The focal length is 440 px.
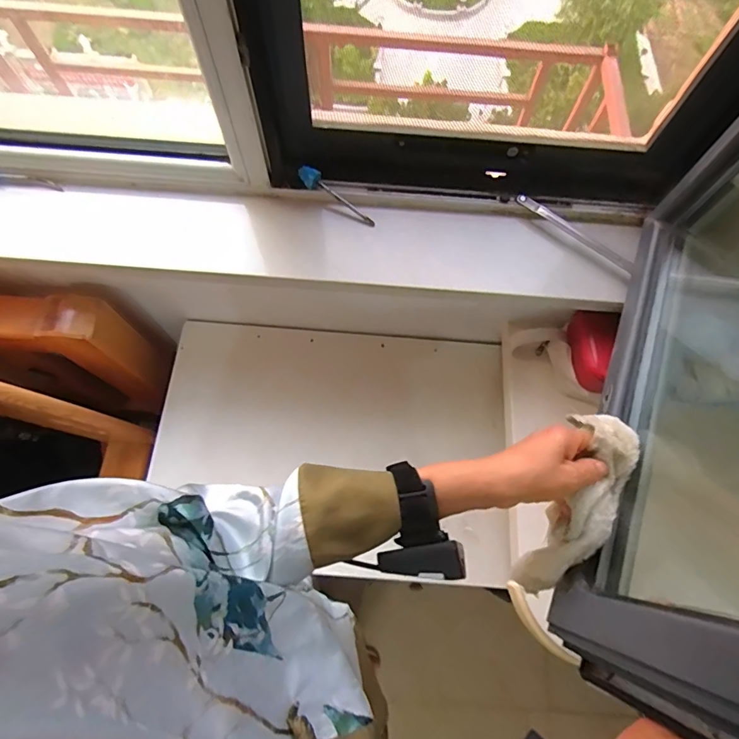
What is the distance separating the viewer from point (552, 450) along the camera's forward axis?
37.4 centimetres

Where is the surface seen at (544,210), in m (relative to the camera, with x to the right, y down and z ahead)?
(0.245, -0.223, 0.620)

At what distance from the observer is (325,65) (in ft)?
3.920

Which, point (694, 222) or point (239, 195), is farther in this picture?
point (239, 195)

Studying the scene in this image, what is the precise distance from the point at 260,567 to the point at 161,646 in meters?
0.099

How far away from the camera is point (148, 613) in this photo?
23.9 centimetres

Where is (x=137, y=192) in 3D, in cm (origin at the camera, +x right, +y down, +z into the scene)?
(-33.5, -25.5, 63.8)

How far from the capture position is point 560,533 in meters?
0.407

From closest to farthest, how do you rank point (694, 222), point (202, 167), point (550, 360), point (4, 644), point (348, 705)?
1. point (4, 644)
2. point (348, 705)
3. point (694, 222)
4. point (202, 167)
5. point (550, 360)

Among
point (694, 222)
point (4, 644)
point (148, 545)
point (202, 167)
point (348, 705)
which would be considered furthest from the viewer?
point (202, 167)

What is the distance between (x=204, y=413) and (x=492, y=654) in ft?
3.529

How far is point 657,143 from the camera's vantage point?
580 mm

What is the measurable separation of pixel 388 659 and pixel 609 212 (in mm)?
1276

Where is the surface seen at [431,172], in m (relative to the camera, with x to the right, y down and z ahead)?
(0.090, -0.285, 0.640)

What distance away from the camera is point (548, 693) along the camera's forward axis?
1.143 m

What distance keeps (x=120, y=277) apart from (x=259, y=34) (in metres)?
0.356

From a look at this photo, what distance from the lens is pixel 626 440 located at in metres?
0.409

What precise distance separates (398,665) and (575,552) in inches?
43.88

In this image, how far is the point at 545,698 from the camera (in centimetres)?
114.1

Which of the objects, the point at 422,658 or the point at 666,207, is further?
the point at 422,658

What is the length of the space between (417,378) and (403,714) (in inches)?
40.13

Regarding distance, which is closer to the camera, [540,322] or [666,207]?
[666,207]

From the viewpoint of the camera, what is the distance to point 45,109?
77.2cm
